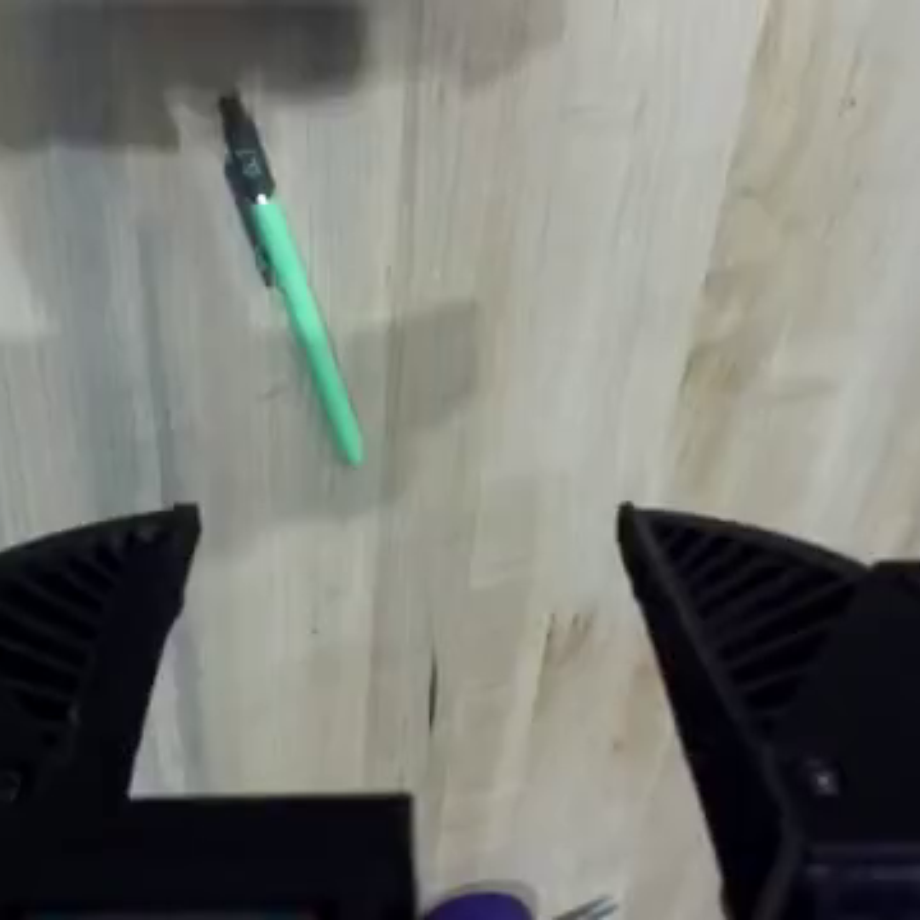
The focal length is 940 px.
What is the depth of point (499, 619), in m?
0.449
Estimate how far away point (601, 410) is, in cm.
40.8
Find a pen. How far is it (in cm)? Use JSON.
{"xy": [300, 323], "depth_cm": 33.7}
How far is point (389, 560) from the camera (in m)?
0.411
